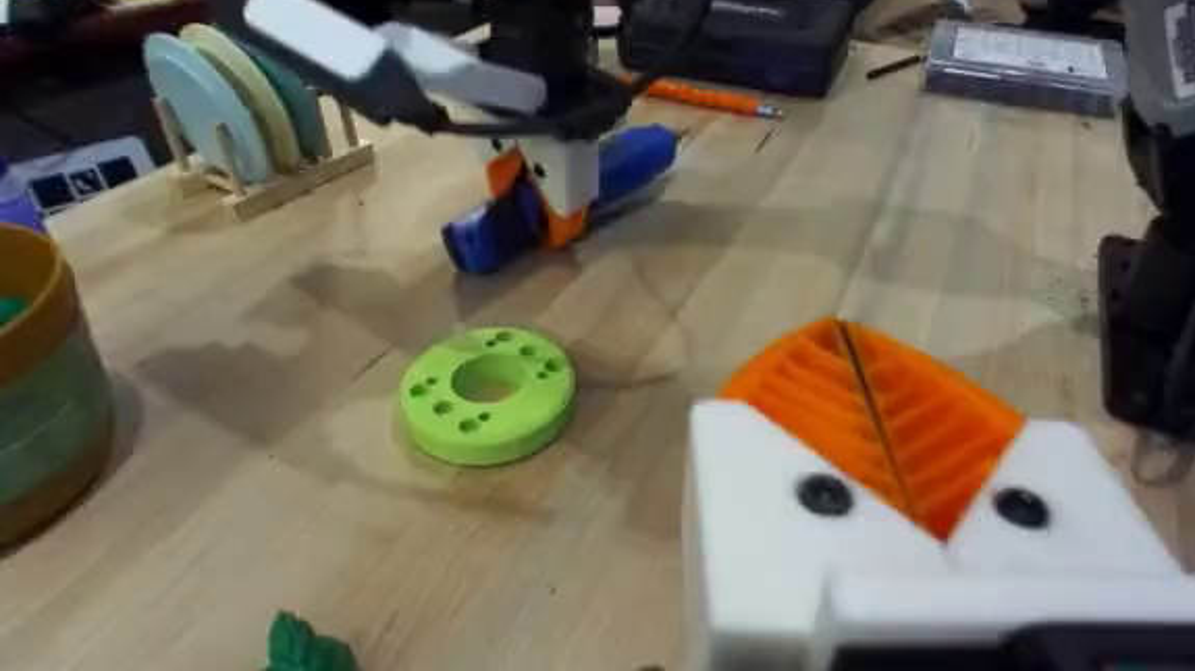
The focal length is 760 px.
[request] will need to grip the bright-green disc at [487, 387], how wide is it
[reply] 8.6 cm
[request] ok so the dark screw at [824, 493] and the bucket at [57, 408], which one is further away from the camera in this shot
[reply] the bucket
